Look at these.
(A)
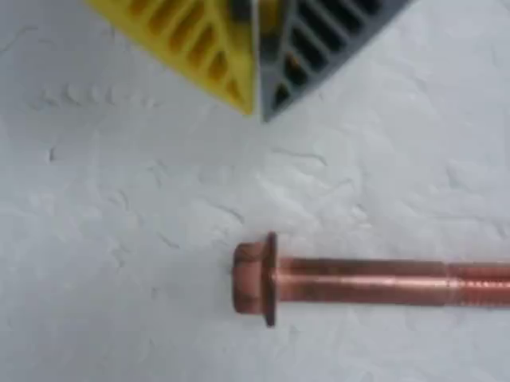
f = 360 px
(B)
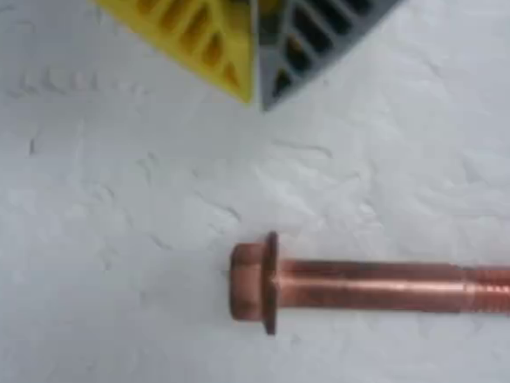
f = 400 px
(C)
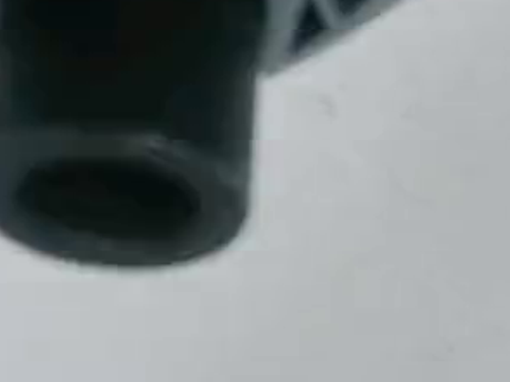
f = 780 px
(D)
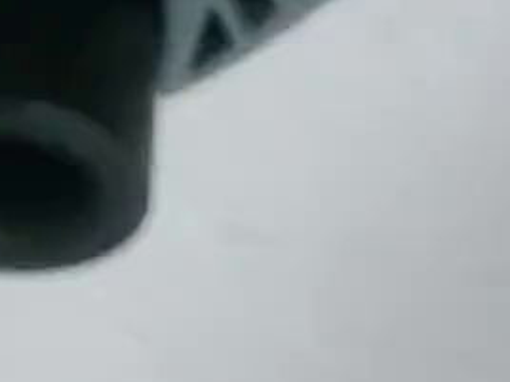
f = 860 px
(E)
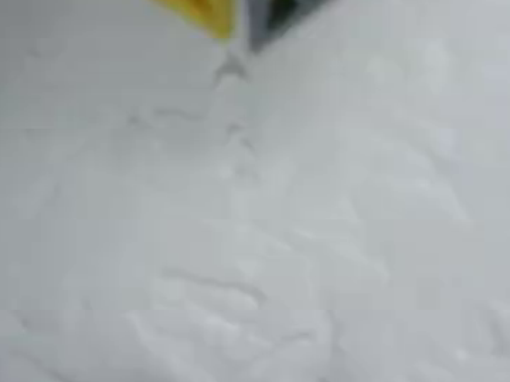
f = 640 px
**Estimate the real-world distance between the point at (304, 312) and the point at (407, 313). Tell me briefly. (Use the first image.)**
My estimate is 4.3 centimetres.

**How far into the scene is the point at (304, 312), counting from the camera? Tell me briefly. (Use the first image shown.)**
Somewhere near 15.1 centimetres.

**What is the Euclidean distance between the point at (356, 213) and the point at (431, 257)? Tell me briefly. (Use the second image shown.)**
I'd say 3.1 centimetres.

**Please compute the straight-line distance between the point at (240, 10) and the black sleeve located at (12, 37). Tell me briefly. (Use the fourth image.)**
Around 3.1 centimetres, point to point.

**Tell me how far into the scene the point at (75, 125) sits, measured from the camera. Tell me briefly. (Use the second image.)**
15.5 centimetres or so.

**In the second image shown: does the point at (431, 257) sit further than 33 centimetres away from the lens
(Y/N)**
N

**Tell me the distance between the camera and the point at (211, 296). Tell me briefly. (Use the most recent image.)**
13.4 centimetres from the camera.

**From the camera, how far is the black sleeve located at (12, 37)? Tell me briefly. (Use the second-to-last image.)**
It's roughly 10.6 centimetres from the lens.

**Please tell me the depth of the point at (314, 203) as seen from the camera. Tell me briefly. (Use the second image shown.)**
The camera is 15.3 centimetres from the point at (314, 203).

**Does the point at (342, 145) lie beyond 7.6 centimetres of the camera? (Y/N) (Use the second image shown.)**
Y

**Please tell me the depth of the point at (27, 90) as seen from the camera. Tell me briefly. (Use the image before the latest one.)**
Roughly 10.5 centimetres.

